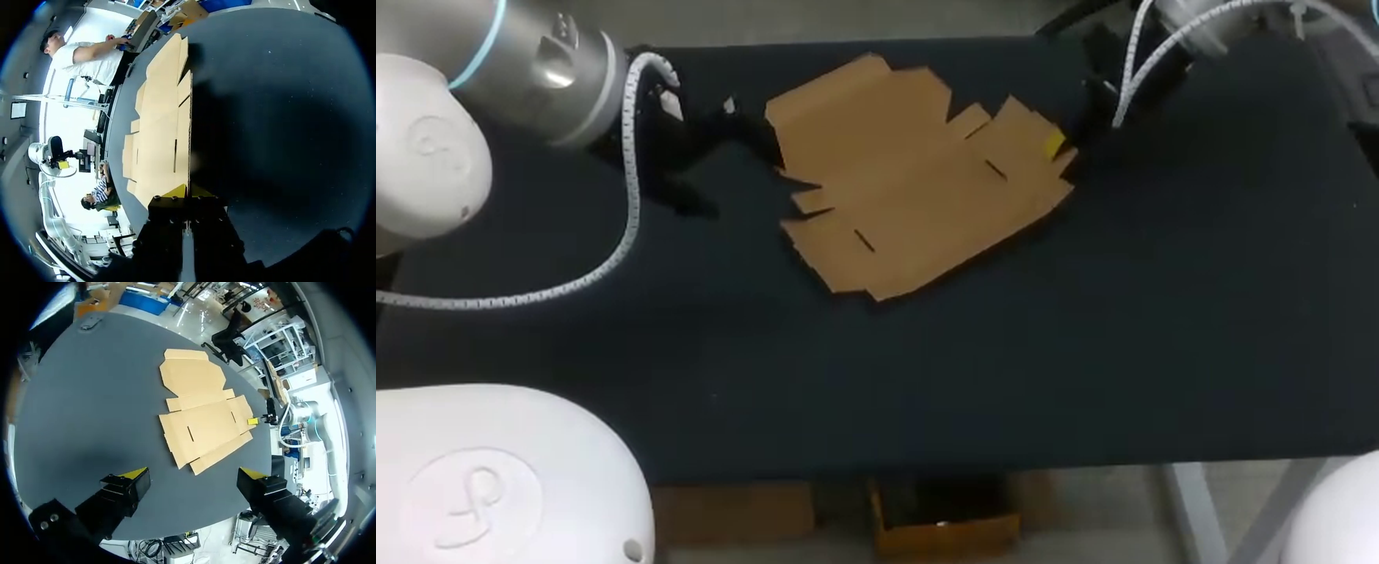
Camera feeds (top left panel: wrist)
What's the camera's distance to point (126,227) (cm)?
271.9 centimetres
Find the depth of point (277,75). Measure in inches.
3.9 inches
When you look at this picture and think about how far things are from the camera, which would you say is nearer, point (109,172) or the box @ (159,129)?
The box @ (159,129)
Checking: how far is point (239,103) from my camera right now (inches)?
5.3 inches
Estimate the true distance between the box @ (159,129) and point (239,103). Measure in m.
0.144 metres
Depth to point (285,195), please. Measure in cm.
8.6 centimetres
